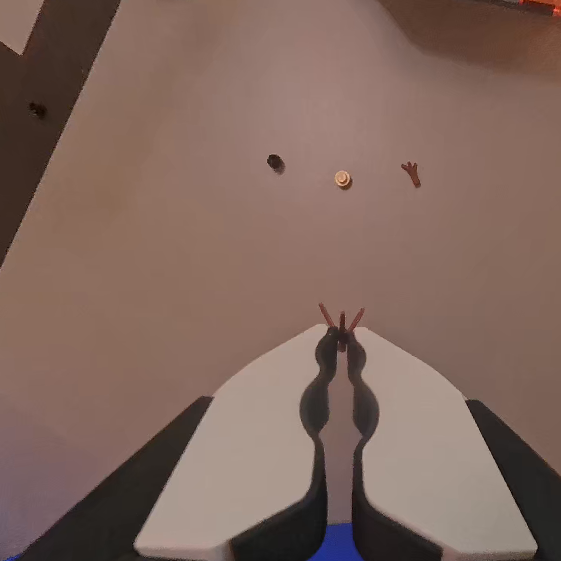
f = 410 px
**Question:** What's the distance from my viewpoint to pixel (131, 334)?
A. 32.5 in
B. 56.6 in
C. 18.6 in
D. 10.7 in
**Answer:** D

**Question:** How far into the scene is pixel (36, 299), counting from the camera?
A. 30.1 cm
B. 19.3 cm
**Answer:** A

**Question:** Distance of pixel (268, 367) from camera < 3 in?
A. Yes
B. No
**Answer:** B

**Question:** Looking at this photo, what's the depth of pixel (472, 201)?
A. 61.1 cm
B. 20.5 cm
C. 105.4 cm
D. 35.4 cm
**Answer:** B

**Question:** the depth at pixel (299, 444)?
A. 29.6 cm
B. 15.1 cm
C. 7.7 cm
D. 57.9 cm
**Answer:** C

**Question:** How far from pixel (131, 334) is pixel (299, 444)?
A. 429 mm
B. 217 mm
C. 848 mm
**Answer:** B

